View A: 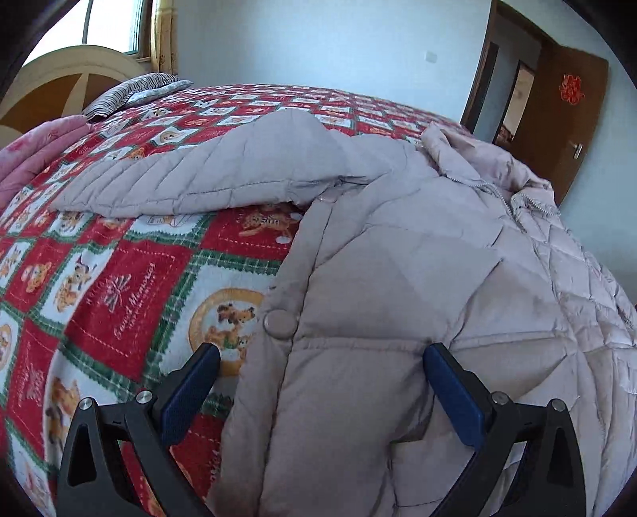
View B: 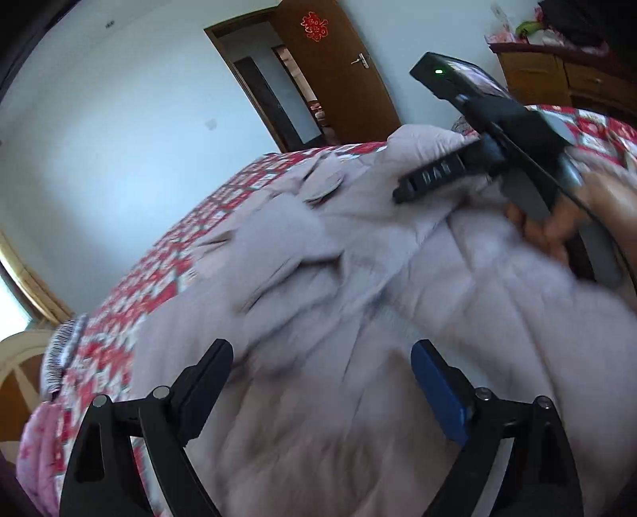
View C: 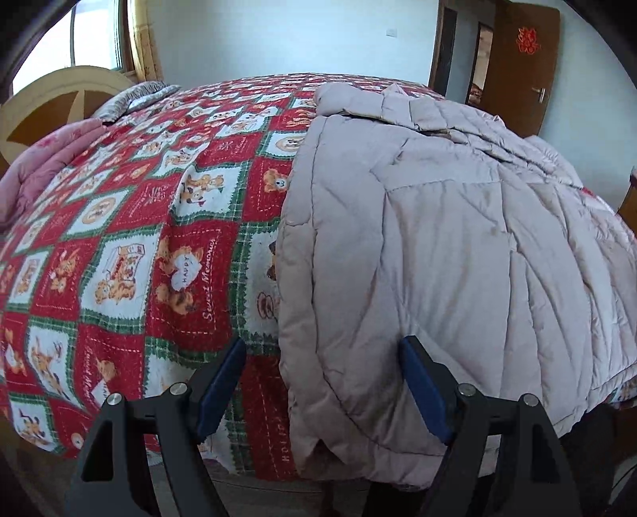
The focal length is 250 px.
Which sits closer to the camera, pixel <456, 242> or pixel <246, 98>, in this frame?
Pixel <456, 242>

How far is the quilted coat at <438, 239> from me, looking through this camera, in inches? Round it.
5 inches

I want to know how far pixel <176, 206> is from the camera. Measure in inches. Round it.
7 inches

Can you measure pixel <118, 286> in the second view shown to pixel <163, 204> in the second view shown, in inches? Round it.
45 inches

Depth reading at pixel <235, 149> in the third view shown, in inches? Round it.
9 inches

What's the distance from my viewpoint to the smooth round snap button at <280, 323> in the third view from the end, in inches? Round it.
4 inches

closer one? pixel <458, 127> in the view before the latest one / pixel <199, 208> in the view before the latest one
Pixel <199, 208> in the view before the latest one

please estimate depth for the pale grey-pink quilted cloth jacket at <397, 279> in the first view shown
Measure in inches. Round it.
5 inches

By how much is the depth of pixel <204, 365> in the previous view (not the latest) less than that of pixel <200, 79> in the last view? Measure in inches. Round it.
55 inches

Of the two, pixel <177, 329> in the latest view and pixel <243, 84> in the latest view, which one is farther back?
Pixel <243, 84> in the latest view

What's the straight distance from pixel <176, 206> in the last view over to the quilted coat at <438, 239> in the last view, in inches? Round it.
8 inches

